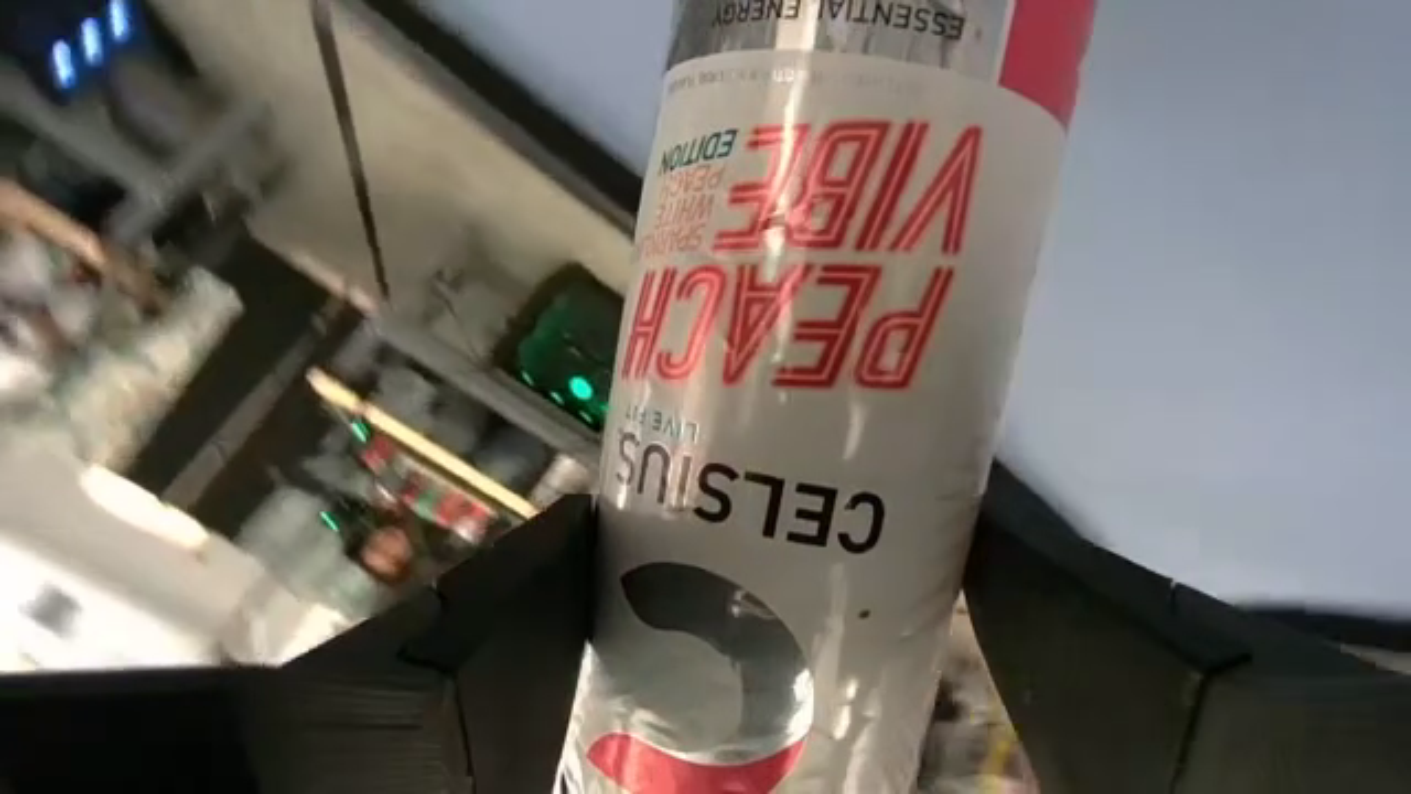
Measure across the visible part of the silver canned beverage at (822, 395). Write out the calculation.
True span ≈ 4.5 cm
Edge pixels: (619, 358), (994, 427)
Apparent span = √((994 − 619)² + (427 − 358)²) = 381 px
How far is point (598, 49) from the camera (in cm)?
24.2
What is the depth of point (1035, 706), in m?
0.084
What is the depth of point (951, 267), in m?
0.075
